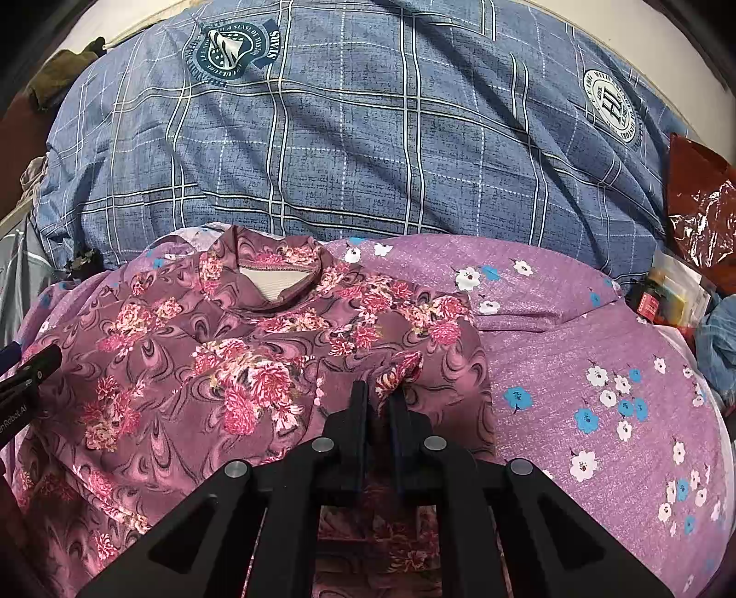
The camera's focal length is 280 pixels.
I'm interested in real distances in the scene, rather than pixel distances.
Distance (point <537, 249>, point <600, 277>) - 111mm.
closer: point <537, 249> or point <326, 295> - Point <326, 295>.
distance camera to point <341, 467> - 71mm.
